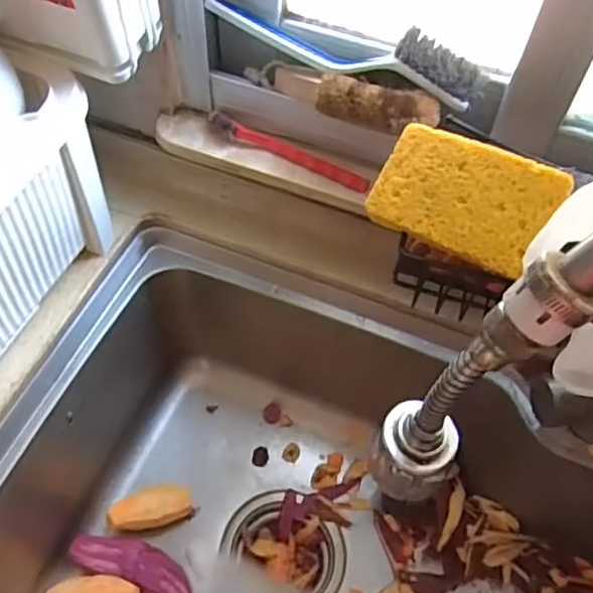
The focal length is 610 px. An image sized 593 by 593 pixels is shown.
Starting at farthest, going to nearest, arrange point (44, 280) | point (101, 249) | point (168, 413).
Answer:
point (168, 413)
point (101, 249)
point (44, 280)

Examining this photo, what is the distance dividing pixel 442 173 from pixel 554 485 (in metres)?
0.564

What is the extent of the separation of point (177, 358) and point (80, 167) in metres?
0.326

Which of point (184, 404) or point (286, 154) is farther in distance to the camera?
point (184, 404)

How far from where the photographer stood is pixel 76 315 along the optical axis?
23.26 inches

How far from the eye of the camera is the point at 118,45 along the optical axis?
47.2 centimetres

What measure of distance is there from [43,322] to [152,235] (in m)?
0.149

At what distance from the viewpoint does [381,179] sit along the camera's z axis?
1.289 ft

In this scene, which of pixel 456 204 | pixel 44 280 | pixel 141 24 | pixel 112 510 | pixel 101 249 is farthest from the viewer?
pixel 112 510

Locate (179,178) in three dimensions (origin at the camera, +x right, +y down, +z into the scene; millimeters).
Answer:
(-128, -129, 672)

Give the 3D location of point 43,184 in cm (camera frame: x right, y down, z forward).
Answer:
(-19.7, -8.7, 47.6)

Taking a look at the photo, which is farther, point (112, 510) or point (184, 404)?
point (184, 404)

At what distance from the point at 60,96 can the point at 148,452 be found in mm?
432

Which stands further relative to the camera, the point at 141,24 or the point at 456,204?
the point at 141,24

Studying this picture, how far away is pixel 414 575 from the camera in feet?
2.245

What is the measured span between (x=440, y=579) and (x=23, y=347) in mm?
505

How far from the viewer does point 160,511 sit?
68.6 cm

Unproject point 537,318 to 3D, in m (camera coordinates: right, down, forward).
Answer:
(0.095, 0.009, 0.244)

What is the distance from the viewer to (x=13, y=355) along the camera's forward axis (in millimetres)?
542

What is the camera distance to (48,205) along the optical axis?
0.497 m

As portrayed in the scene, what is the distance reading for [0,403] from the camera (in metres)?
0.533

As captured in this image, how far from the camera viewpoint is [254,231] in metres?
0.679

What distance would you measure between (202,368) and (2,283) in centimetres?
33.9
